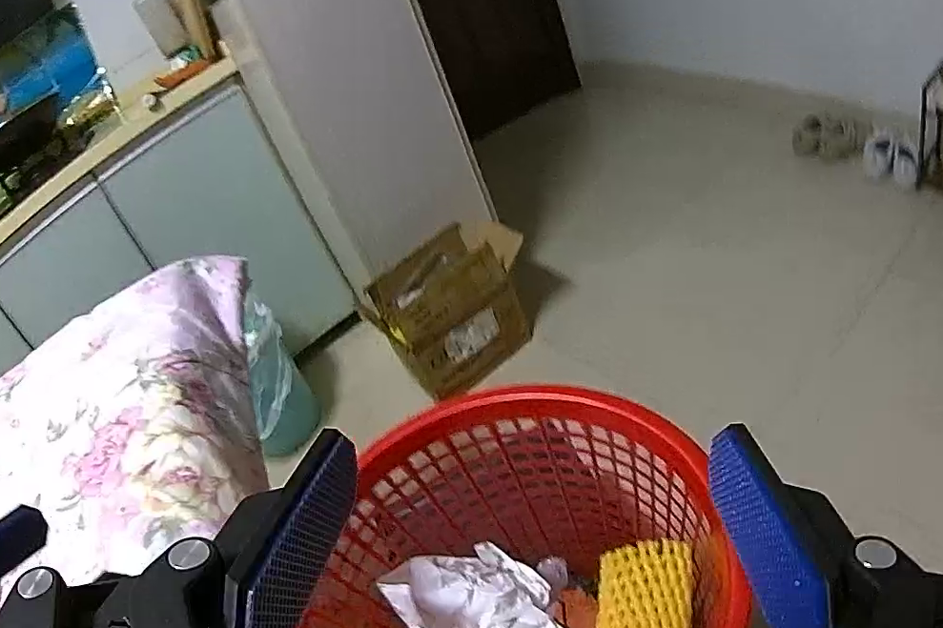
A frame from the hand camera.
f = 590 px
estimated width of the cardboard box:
28.5 cm
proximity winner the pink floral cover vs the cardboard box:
the pink floral cover
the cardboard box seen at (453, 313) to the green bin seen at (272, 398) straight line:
43.4 cm
